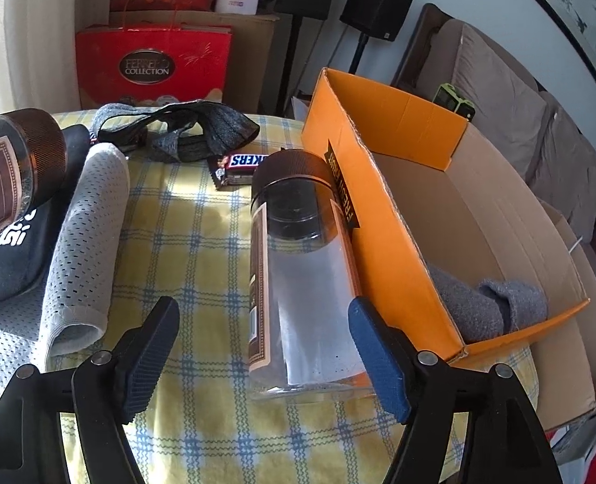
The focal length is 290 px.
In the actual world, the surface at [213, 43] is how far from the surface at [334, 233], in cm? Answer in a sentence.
In the real scene, the surface at [213, 43] and the surface at [334, 233] are separated by 47.1 centimetres, point to point.

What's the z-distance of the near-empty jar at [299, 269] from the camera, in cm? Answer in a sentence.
The distance between the lens and the near-empty jar at [299, 269] is 14.1 centimetres.

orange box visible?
yes

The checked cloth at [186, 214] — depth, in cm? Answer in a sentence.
From the lens, the checked cloth at [186, 214] is about 21.2 centimetres away.

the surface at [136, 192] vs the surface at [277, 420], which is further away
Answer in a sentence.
From the camera's viewpoint, the farther of the surface at [136, 192] and the surface at [277, 420] is the surface at [136, 192].

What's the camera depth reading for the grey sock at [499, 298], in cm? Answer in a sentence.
Relative to the camera, the grey sock at [499, 298] sits at a depth of 21.5 centimetres.

